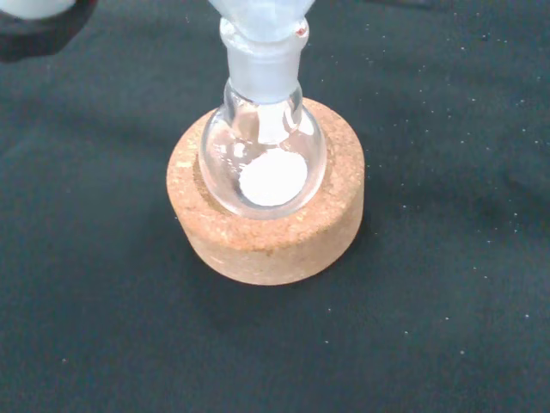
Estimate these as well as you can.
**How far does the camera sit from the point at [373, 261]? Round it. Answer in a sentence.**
The depth is 8 inches.

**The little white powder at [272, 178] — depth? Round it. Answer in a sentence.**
I'd say 7 inches.

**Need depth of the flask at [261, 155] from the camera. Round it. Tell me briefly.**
About 7 inches.

